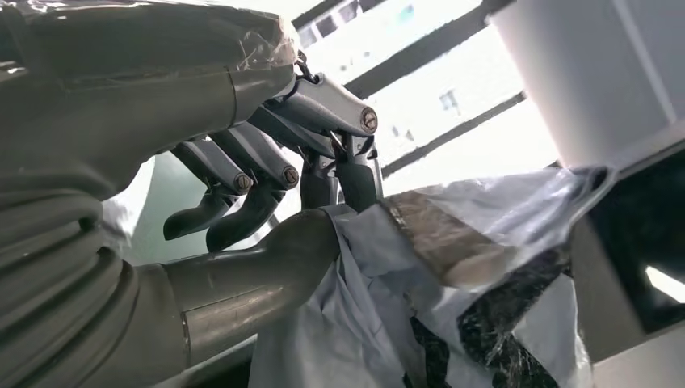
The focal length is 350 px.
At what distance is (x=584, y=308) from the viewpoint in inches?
11.50
